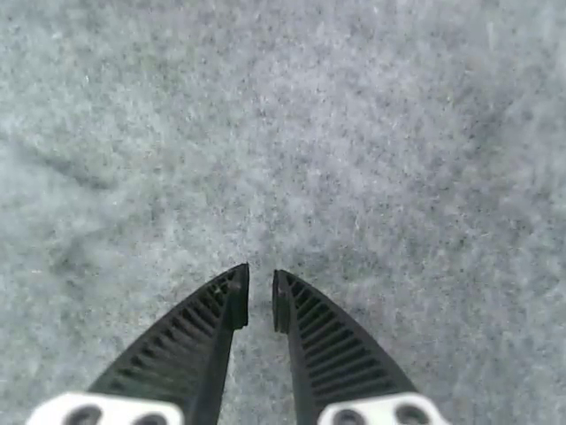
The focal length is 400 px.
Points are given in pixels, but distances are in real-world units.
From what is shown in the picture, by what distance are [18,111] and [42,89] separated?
0.01m

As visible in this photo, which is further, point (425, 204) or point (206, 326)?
point (425, 204)

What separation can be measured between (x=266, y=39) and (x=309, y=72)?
0.02 metres

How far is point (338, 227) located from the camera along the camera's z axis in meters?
0.15

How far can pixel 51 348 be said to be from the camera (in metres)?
0.14

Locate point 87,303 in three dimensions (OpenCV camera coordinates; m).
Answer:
(-0.073, 0.032, 0.145)

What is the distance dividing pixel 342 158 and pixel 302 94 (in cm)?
3.1

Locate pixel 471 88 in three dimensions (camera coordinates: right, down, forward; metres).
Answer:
(0.075, -0.052, 0.167)

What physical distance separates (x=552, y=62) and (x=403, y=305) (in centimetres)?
12.3

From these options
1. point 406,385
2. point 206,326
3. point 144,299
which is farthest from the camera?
point 144,299

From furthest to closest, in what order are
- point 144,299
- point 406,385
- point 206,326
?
1. point 144,299
2. point 206,326
3. point 406,385

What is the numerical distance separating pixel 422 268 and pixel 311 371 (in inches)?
3.26

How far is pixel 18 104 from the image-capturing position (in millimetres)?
155

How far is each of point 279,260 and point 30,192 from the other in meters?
0.10

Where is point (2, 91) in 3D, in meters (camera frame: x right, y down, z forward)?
(-0.114, -0.048, 0.156)

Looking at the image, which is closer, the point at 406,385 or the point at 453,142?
the point at 406,385

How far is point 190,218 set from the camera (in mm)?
152

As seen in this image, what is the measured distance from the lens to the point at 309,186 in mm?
156

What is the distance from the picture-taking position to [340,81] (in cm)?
16.4

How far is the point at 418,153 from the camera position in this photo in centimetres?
16.1

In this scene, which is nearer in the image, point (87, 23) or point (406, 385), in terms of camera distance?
point (406, 385)

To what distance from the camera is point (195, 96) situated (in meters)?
0.16

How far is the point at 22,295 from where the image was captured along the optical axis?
14.4cm
